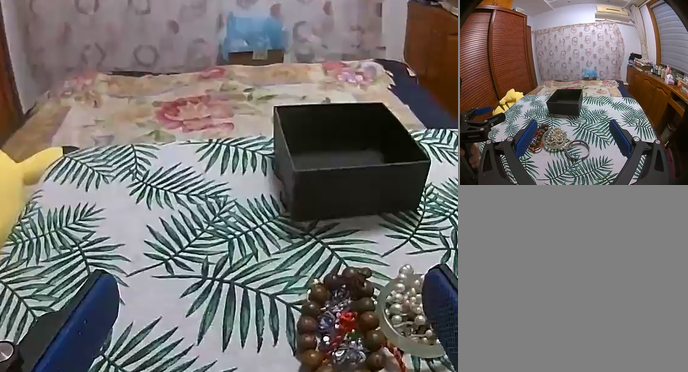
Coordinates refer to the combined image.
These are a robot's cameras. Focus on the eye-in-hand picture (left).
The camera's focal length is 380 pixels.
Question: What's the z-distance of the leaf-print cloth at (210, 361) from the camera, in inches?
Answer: About 9.1 in.

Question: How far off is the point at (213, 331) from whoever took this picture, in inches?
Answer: 9.9 in from the camera.

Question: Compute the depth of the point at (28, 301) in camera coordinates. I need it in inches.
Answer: 10.8 in from the camera.

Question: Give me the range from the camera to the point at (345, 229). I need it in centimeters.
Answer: The point at (345, 229) sits about 32.4 cm away.

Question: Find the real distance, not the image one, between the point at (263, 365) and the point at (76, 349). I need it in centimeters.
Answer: ~17.1 cm

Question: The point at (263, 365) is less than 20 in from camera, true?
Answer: Yes

